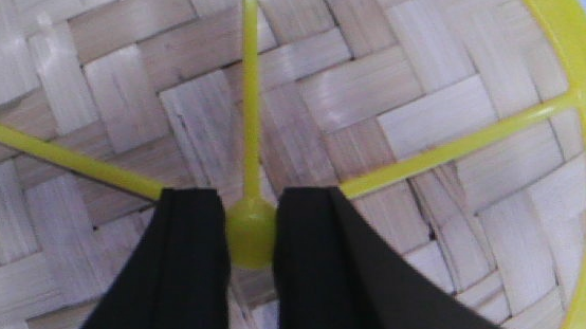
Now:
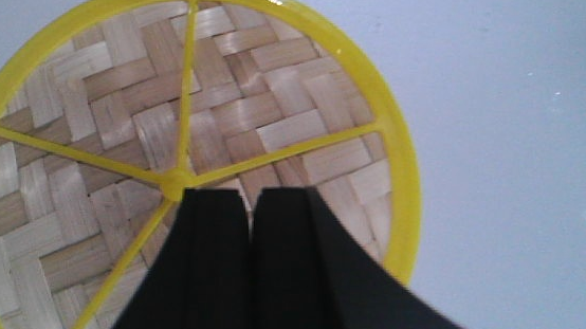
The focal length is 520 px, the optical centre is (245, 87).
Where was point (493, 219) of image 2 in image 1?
out of view
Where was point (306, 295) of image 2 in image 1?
on the gripper
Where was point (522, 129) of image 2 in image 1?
out of view
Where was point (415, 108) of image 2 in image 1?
hidden
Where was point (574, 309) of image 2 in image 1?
out of view
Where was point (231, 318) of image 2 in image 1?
on the gripper
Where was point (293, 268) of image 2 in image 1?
on the gripper
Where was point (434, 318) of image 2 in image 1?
on the gripper
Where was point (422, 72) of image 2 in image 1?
out of view
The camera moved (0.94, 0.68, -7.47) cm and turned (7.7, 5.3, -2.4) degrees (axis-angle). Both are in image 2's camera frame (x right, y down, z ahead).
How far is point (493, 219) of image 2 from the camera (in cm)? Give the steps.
Same point in image 1: out of view, so can't triangulate
Estimated depth ≈ 37.9 cm
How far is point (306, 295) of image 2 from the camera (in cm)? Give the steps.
Same point in image 1: it moves with the camera, so can't triangulate
Estimated depth ≈ 8.6 cm
